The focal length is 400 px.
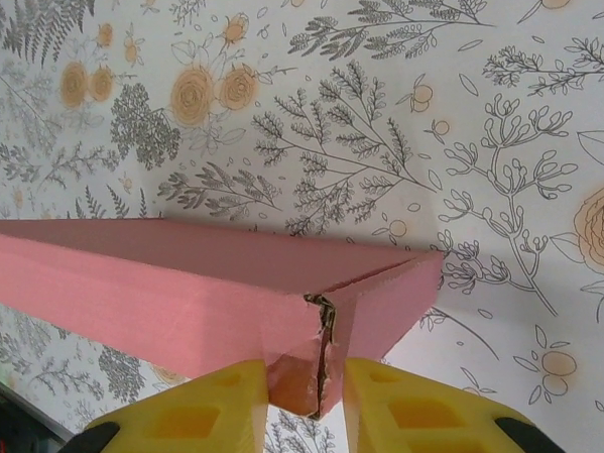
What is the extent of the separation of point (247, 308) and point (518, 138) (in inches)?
5.94

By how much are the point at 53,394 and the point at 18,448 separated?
0.08 metres

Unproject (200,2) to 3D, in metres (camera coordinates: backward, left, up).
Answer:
(-0.271, 0.071, 0.155)

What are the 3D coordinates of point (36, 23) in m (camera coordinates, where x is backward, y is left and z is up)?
(-0.373, 0.255, 0.195)

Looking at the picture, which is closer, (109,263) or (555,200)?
(109,263)

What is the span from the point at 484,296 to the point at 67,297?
0.588ft

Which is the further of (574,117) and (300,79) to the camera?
(300,79)

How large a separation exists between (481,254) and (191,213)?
0.19 meters

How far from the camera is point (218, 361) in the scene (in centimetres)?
10.9

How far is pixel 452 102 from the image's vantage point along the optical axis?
0.19 metres

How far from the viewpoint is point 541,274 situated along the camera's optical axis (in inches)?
6.95

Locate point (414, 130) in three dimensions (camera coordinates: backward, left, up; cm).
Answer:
(-20.2, -5.8, 4.9)

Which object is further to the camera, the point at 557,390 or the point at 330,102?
the point at 330,102

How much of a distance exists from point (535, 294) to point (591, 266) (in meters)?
0.03

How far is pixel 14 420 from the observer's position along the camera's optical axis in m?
0.40

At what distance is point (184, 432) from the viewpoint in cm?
7.2

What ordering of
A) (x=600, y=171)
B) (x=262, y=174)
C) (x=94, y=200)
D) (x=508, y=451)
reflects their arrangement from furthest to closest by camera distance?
(x=94, y=200) → (x=262, y=174) → (x=600, y=171) → (x=508, y=451)

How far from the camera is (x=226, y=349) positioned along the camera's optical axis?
106 mm

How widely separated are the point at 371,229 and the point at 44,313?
155mm

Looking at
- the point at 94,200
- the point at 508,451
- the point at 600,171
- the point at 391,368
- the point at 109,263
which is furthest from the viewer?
the point at 94,200

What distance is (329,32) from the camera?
0.22m

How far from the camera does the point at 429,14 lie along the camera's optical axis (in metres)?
0.20

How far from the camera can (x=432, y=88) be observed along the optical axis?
197mm
